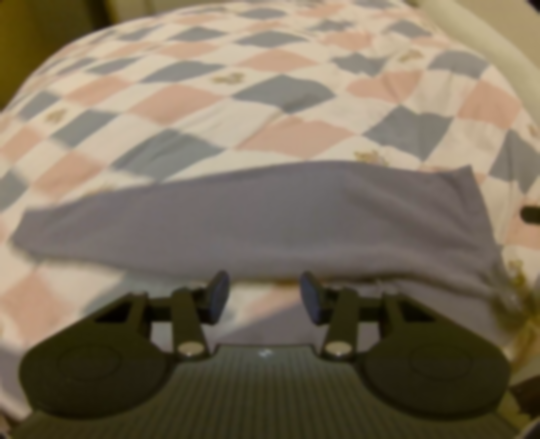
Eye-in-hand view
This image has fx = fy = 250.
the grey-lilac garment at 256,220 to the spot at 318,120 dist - 250 millimeters.
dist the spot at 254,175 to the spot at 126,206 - 207 millimeters.
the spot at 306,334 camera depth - 252 millimeters.
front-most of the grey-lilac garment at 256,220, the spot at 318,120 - The grey-lilac garment at 256,220.
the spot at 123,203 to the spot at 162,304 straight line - 328 millimeters.
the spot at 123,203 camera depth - 353 millimeters.
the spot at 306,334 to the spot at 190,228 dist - 200 millimeters.
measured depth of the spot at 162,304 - 88 millimeters.
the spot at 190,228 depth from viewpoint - 328 millimeters.
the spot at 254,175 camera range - 371 millimeters.
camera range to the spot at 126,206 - 350 millimeters.
